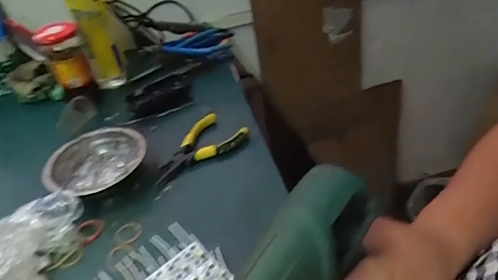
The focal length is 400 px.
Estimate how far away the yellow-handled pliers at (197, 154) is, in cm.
56.2
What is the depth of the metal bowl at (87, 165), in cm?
55.0
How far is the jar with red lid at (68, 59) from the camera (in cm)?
67.6
